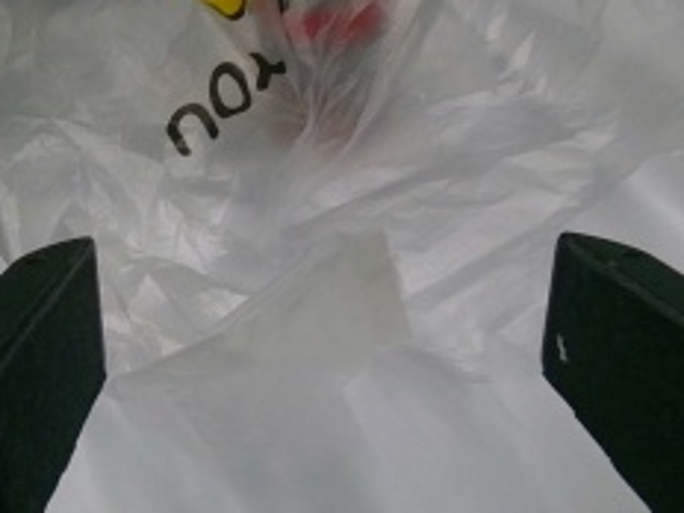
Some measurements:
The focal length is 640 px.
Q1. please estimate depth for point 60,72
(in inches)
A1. 12.8 inches.

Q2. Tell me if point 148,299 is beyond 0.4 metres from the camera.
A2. No.

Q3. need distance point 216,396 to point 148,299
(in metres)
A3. 0.054 metres.

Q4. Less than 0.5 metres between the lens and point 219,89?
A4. Yes.

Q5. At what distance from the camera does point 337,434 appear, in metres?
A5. 0.230 metres.

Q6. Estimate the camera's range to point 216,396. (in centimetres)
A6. 23.9 centimetres.

